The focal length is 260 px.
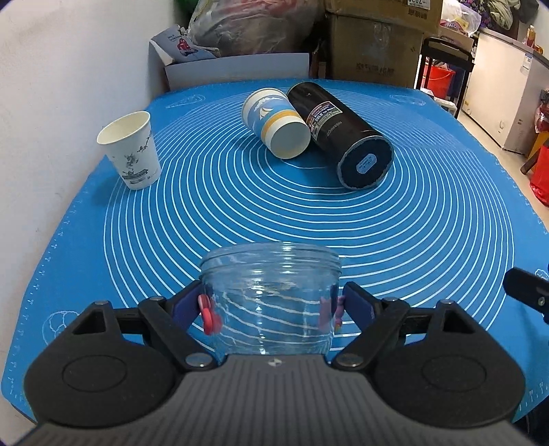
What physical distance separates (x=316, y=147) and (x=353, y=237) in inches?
5.91

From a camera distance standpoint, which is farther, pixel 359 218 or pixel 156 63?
pixel 156 63

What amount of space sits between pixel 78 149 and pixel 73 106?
0.073 m

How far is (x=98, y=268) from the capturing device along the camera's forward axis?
20.9 centimetres

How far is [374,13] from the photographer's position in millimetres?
387

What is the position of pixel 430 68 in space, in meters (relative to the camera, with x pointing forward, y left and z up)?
(1.580, -1.309, 1.321)

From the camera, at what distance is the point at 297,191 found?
0.886ft

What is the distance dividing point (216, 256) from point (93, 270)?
0.177 metres

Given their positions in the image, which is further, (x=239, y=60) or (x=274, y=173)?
(x=239, y=60)

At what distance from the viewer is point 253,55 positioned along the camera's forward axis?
1.648 feet

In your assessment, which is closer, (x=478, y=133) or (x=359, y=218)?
(x=359, y=218)

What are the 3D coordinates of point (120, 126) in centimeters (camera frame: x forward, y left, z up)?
(25.9, 19.2, 12.1)

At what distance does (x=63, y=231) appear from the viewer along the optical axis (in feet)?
0.802

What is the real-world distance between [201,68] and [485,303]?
27.11 inches

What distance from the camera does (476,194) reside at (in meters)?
0.263

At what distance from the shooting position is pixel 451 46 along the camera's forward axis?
481mm

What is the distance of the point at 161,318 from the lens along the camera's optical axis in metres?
0.081
